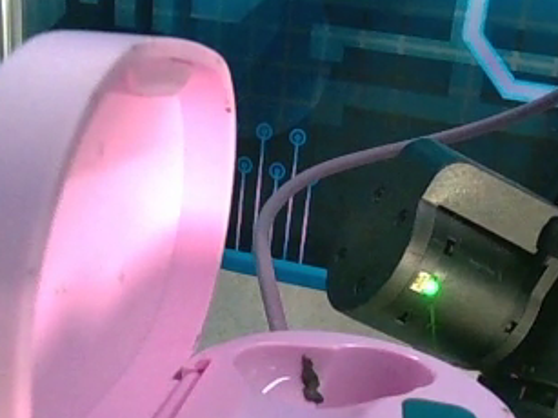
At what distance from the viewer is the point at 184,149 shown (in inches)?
3.42

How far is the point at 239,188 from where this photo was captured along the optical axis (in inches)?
30.21

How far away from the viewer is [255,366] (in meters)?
0.086

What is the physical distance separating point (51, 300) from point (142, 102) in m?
0.023

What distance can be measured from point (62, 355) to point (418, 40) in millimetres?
645

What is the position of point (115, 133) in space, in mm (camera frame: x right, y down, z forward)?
(-16, -7, 71)

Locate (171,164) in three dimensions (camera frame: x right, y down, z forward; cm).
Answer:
(-1.2, -0.5, 8.5)

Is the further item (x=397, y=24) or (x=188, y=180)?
(x=397, y=24)

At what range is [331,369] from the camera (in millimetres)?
90

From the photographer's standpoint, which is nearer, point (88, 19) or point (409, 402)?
point (409, 402)

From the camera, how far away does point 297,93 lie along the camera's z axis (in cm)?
71.9

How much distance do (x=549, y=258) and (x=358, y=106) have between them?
474 mm

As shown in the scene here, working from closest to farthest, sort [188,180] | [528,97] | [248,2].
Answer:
[188,180] < [528,97] < [248,2]

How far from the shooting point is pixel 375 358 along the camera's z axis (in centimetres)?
9.0

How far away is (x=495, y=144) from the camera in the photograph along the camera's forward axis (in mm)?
668

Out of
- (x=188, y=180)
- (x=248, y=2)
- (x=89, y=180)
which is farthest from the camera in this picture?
(x=248, y=2)

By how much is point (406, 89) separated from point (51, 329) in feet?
2.128

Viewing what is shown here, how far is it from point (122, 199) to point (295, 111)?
0.658m

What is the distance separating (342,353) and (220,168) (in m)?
0.028

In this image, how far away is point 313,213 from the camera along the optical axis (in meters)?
0.747

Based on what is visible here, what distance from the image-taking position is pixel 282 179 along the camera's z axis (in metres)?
0.748

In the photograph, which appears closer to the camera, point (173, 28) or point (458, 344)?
point (458, 344)

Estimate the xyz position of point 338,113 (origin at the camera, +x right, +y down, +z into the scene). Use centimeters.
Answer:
(6.1, -9.5, 71.0)
